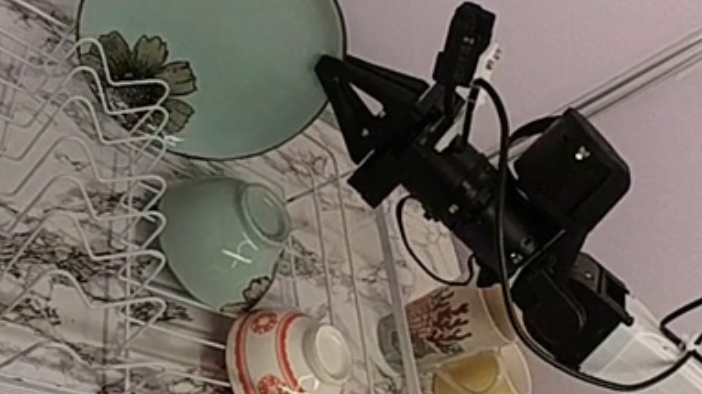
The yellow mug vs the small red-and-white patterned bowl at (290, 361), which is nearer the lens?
the small red-and-white patterned bowl

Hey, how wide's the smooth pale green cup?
about 8.8 centimeters

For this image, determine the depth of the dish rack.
about 37.3 centimeters

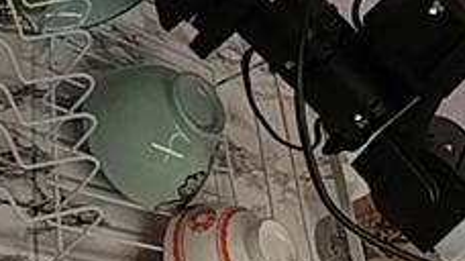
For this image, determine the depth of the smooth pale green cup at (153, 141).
about 46.6 centimeters

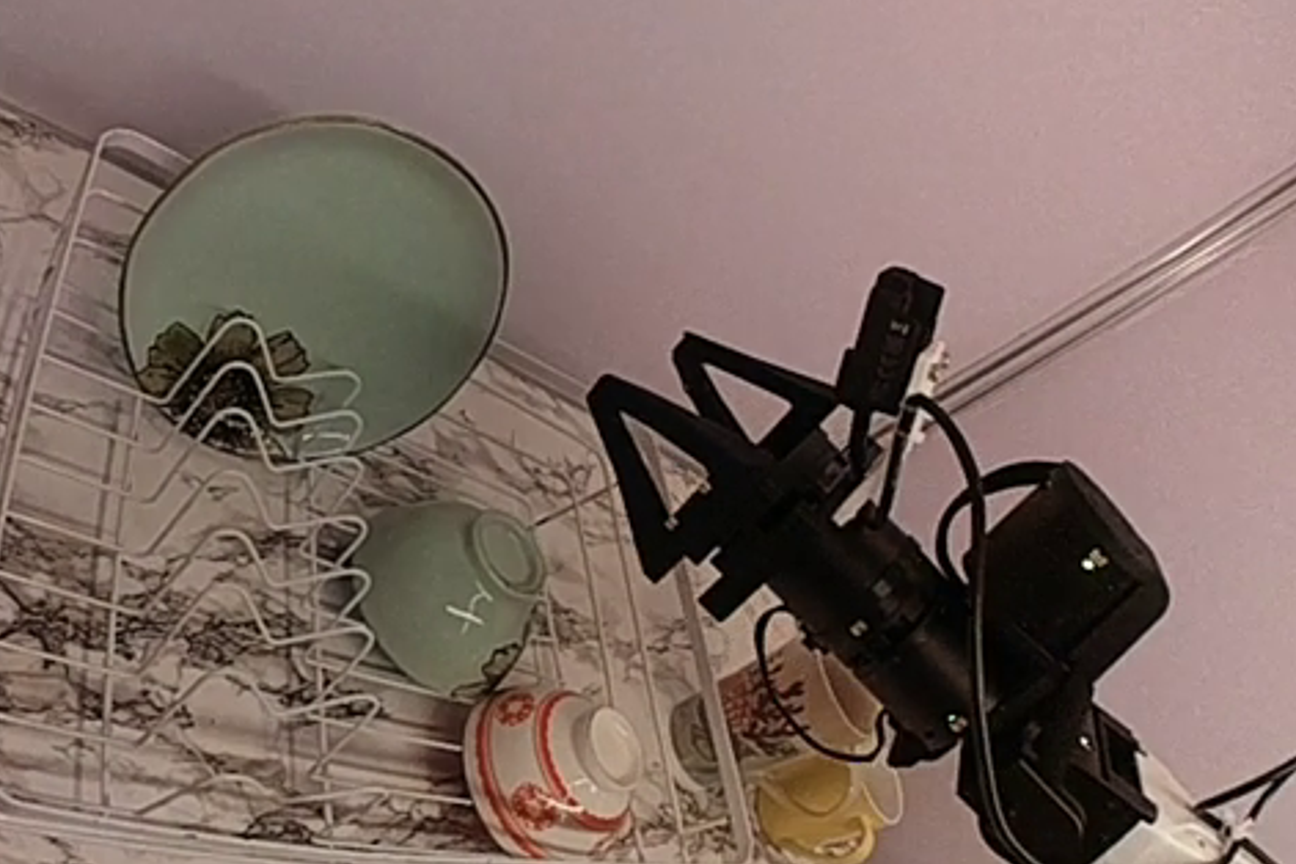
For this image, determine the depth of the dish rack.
about 39.7 centimeters

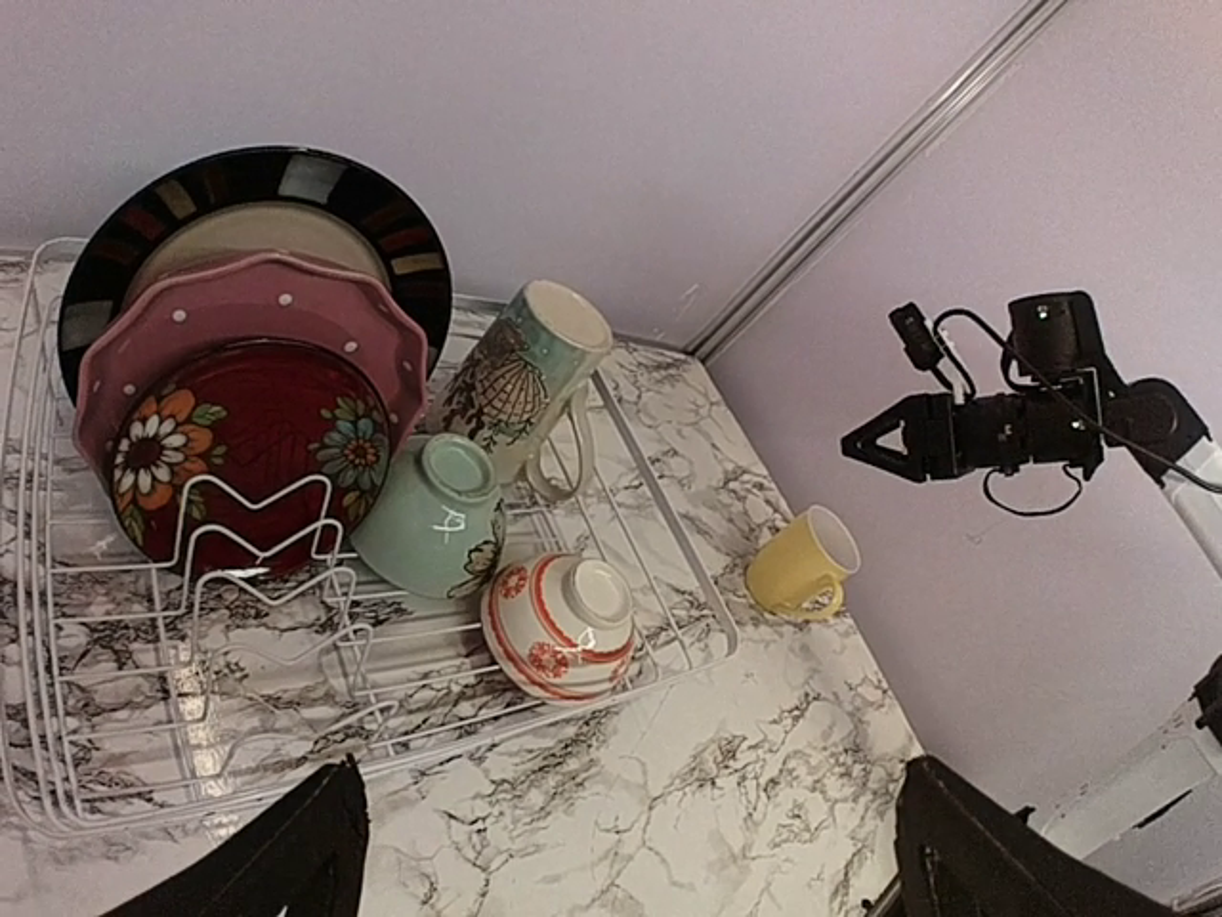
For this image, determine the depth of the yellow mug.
about 59.7 centimeters

